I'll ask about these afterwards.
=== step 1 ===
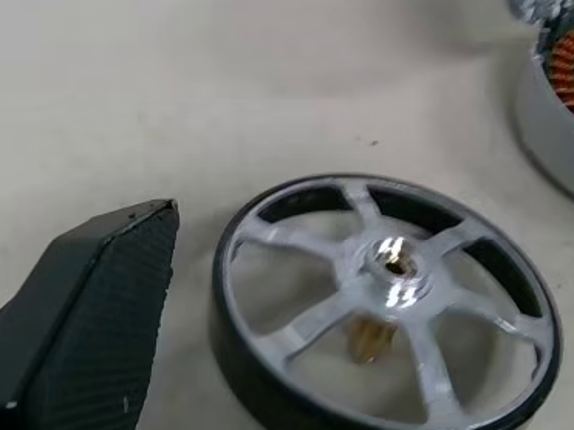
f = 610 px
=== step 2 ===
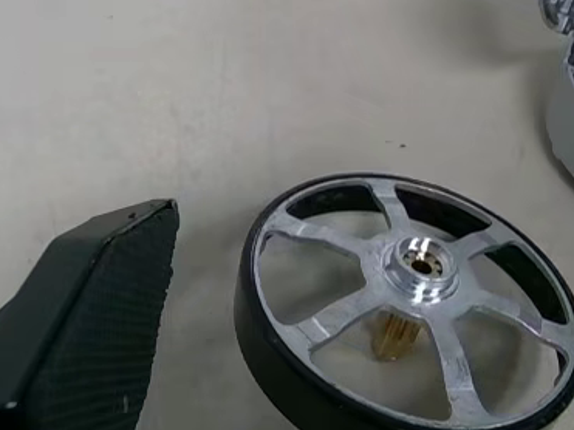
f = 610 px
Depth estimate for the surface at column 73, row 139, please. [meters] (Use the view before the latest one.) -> 0.200 metres
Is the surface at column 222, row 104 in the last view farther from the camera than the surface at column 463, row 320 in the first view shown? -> yes
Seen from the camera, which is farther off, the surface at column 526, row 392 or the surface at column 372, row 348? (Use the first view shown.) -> the surface at column 372, row 348
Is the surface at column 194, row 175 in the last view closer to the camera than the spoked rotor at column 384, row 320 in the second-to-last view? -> no
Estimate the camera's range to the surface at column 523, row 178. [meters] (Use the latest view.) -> 0.195 metres
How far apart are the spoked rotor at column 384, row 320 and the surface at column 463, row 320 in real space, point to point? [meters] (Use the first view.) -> 0.035 metres
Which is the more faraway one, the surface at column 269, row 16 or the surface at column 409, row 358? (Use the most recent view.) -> the surface at column 269, row 16
